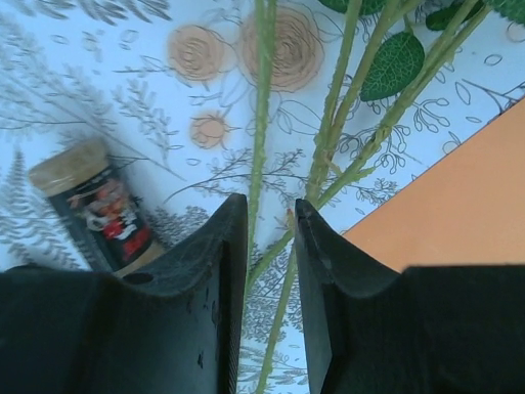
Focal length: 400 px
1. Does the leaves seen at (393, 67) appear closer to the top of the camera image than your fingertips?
Yes.
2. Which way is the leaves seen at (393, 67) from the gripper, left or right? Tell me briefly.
Right for the leaves seen at (393, 67).
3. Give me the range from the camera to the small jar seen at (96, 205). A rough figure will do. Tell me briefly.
I'd say 20 cm.
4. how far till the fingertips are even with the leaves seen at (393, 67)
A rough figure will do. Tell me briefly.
Estimated 4 cm.
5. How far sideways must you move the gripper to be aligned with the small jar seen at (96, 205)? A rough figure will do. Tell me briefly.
Roughly 9 cm left for the small jar seen at (96, 205).
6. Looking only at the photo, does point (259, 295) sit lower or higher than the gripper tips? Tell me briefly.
Point (259, 295) is lower in the photo.
